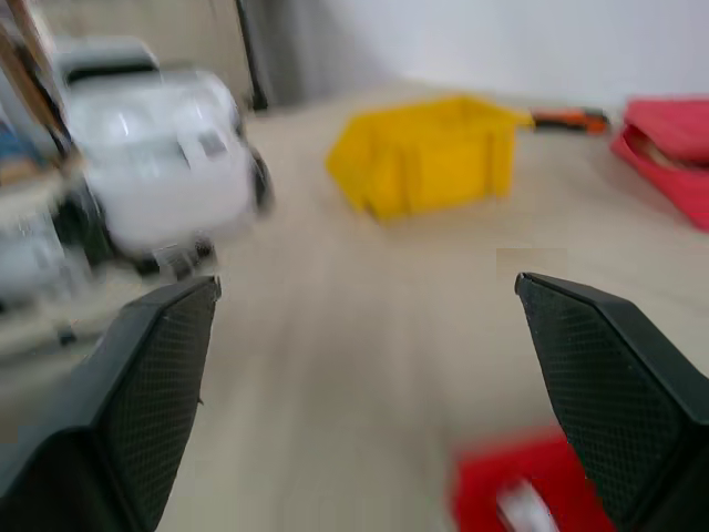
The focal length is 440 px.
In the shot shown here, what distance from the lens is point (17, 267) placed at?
218 mm

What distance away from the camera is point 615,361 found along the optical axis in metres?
0.07

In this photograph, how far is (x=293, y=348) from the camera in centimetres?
30.3

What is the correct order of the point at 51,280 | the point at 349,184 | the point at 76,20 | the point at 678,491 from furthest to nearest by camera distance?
the point at 76,20 → the point at 349,184 → the point at 51,280 → the point at 678,491

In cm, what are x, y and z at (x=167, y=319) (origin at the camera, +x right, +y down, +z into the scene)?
(-3.0, 0.9, 7.3)

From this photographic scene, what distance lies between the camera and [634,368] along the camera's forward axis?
6.4 centimetres

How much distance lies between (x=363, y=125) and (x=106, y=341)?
43.9 cm

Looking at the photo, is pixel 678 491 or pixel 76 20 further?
pixel 76 20

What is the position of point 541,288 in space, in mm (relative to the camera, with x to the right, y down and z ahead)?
(42, 5, 93)

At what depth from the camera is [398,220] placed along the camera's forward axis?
45.0 cm

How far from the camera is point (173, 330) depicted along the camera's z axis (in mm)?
75

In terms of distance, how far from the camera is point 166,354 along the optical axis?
0.236 ft

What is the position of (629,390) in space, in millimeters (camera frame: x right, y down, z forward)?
(42, 19, 64)

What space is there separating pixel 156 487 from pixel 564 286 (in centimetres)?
8.1

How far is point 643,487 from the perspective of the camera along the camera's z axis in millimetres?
63

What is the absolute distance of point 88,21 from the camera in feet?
2.82

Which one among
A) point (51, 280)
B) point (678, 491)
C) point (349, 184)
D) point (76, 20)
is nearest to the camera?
point (678, 491)

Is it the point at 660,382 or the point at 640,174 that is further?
the point at 640,174

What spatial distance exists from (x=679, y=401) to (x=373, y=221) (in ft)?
1.33

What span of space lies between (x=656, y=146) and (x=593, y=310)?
477mm

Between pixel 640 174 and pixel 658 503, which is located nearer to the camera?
pixel 658 503

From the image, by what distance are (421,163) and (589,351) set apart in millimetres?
350

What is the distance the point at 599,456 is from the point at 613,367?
0.053ft
